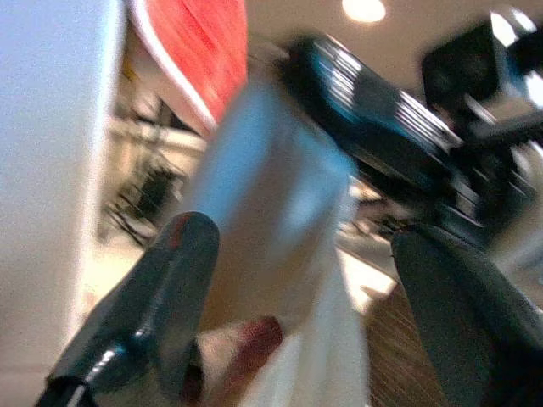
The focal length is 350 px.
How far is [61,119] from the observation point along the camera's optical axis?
8.46 inches

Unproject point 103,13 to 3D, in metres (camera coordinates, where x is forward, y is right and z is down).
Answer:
(0.211, -0.105, -0.117)

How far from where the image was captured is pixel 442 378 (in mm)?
75

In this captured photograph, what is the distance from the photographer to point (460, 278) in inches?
2.78

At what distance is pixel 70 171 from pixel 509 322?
0.24m

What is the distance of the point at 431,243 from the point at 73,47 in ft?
0.75

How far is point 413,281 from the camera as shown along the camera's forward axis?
0.306 ft

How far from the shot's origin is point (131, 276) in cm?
6.6

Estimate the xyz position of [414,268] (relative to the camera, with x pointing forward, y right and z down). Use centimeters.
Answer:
(9.2, 3.7, 1.8)

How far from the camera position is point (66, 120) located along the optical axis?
0.709 ft

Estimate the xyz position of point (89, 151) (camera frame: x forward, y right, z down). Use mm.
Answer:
(228, -122, -34)

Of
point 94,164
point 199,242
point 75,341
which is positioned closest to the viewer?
point 75,341

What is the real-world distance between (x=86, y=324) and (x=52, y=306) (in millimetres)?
230

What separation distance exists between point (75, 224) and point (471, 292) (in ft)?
0.80

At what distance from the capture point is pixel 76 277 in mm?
249

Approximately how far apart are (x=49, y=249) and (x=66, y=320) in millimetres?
59

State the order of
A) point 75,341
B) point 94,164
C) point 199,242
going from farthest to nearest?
point 94,164, point 199,242, point 75,341

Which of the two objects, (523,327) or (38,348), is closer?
(523,327)

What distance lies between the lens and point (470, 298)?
0.07 m

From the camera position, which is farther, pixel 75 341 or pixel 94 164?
pixel 94 164

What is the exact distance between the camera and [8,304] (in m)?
0.23

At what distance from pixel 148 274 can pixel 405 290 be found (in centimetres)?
6.9
